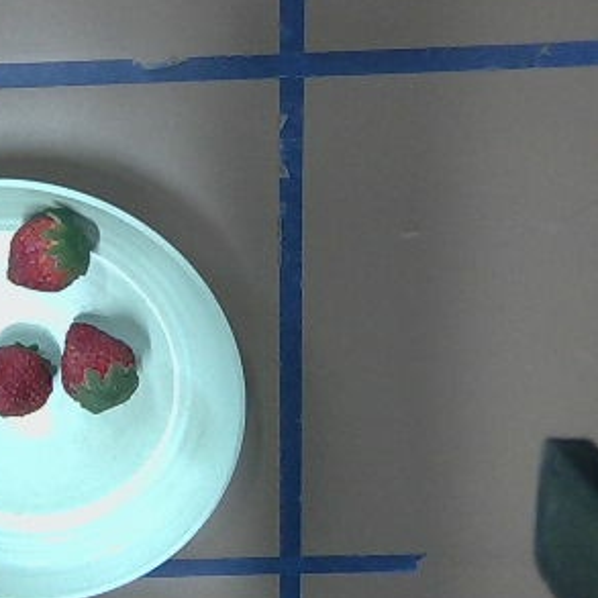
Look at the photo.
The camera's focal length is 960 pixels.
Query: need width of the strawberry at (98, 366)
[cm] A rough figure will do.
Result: It measures about 3 centimeters.
